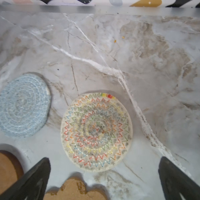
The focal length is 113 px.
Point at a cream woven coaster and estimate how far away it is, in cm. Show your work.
Location: (96, 132)
Endpoints: (69, 158), (123, 104)
Size in the image = sqrt((123 - 69)^2 + (158 - 104)^2) = 76 px
Actual size ≈ 10.5 cm
Depth = focal length * actual size / size in the image = 113 * 10.5 / 76 = 15.6 cm
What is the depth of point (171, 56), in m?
0.18
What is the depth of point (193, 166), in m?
0.14
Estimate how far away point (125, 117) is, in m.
0.16
